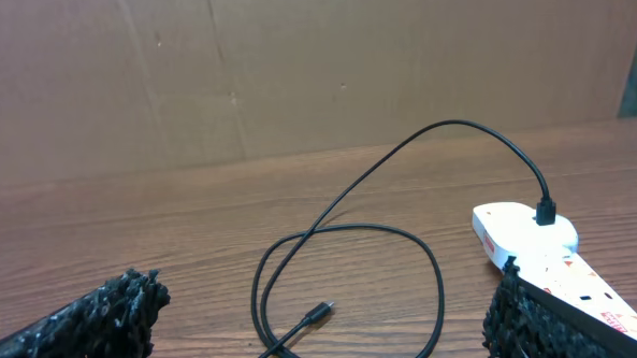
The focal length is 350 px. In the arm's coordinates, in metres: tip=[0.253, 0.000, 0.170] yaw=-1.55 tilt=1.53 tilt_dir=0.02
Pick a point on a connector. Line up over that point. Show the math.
Connector: at (546, 213)
Where the gripper would land: below the image
Gap right in the image ≈ 0.169 m
Gap up in the image ≈ 0.171 m
Image right, in the arm's axes = (cos(yaw), sin(yaw)) = (cos(-1.55), sin(-1.55)) = (0.021, -1.000)
Image up, in the arm's axes = (-sin(yaw), cos(yaw)) = (1.000, 0.021)
Move = gap right × image right + gap up × image up = 0.169 × (0.021, -1.000) + 0.171 × (1.000, 0.021) = (0.175, -0.165) m
New position = tip + move = (0.253, 0.000) + (0.175, -0.165) = (0.428, -0.165) m
Length of the move = √(0.175² + (-0.165)²) = 0.241 m
Lined up before moving (within 0.02 m)? 0.241 ≥ 0.02, so no
